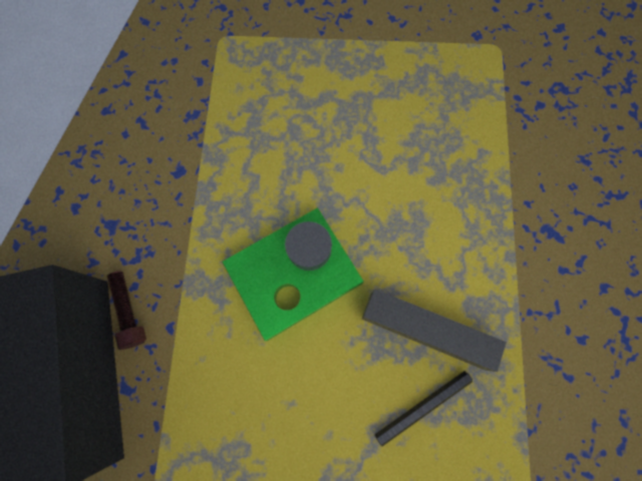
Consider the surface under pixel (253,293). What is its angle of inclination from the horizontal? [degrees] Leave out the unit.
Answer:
0
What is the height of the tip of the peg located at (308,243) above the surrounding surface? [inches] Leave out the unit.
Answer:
0.6
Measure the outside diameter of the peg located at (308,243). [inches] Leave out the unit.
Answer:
1.3
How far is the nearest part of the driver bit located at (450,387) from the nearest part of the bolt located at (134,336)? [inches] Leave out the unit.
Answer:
7.0
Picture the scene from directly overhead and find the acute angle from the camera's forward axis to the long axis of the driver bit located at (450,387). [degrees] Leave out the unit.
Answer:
62
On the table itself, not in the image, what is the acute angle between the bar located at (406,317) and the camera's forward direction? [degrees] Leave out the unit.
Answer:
63
